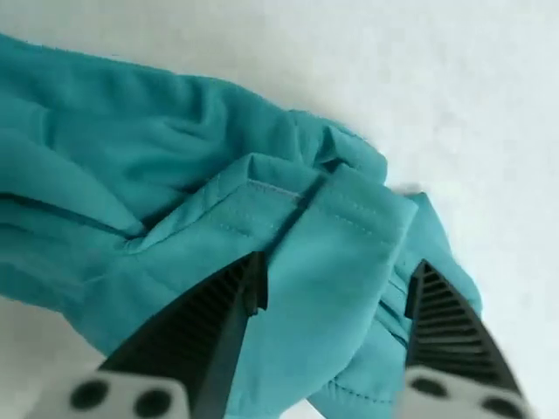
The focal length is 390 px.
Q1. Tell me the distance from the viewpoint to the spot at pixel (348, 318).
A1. 147 millimetres from the camera.

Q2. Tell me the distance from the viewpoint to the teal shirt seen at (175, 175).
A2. 151 millimetres from the camera.

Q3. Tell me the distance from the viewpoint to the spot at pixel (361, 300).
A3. 147 millimetres from the camera.

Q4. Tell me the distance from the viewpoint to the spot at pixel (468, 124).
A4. 158 millimetres from the camera.

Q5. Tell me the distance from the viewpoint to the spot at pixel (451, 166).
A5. 163 millimetres from the camera.

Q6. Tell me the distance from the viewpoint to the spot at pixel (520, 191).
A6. 165 millimetres from the camera.

